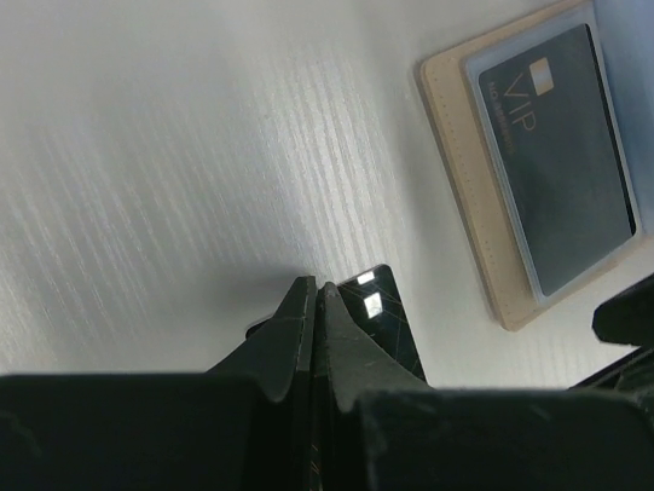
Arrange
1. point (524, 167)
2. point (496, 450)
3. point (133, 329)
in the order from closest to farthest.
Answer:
point (496, 450)
point (133, 329)
point (524, 167)

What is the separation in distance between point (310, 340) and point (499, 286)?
0.102 m

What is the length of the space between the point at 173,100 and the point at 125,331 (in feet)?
0.220

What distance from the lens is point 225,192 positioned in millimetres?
138

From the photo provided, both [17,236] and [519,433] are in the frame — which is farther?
[17,236]

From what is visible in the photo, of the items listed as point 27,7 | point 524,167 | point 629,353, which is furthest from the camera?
point 629,353

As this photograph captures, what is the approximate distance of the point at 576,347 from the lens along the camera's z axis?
0.654 ft

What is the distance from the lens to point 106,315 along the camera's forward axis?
132 mm

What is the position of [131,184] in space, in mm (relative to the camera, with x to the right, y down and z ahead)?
(-54, -17, 128)

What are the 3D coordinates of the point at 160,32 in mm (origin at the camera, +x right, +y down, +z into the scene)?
(-45, -58, 125)

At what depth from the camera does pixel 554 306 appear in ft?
0.628

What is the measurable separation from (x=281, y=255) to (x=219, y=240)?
20mm

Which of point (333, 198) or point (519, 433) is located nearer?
point (519, 433)

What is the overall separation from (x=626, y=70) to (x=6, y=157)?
21.0 centimetres

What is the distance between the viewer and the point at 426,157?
0.525 ft

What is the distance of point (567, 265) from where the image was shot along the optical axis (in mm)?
181

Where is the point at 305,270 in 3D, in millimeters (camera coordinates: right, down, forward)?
(-7, 8, 151)

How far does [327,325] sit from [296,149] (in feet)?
0.203

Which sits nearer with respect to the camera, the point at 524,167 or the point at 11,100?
the point at 11,100

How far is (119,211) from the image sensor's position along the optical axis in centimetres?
12.8

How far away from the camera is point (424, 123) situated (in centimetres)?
15.8

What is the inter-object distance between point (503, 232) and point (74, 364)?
0.145 meters

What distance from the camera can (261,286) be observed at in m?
0.146
